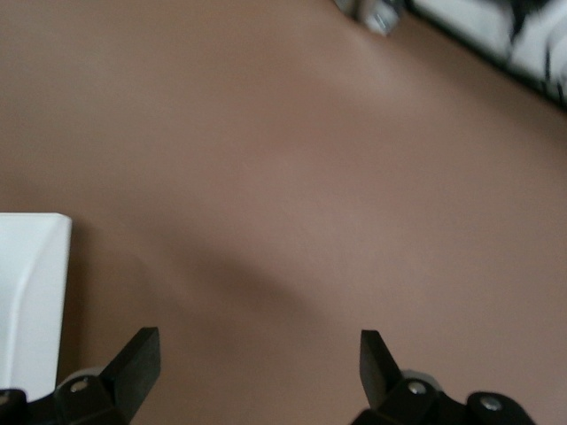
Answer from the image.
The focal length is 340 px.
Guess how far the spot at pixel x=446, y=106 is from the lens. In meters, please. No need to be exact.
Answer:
0.41 m.
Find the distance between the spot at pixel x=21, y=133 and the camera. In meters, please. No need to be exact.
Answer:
0.43 m.
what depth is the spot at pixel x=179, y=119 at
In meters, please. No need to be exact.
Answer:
0.42 m.
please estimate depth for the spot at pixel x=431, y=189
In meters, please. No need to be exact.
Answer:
0.41 m.
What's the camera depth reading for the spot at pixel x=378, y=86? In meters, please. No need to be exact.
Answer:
0.42 m.
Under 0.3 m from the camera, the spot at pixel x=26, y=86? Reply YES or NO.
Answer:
NO.
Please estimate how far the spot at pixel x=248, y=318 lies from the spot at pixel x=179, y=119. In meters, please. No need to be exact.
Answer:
0.25 m.
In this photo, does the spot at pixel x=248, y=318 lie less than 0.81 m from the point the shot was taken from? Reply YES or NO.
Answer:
YES.
